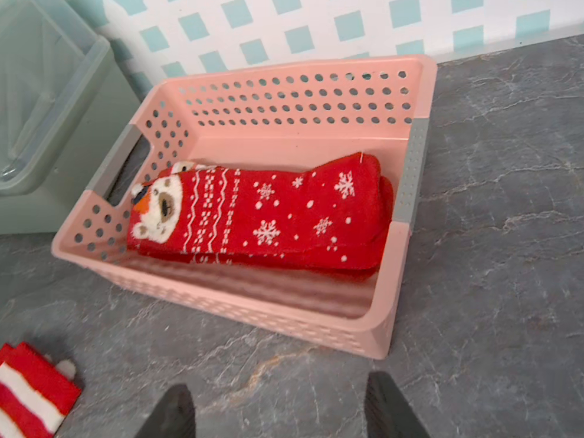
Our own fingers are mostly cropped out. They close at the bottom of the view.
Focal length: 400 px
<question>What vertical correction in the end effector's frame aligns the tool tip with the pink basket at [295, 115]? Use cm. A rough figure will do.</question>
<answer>down: 3 centimetres</answer>
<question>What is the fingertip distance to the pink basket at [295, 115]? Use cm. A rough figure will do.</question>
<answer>35 centimetres</answer>
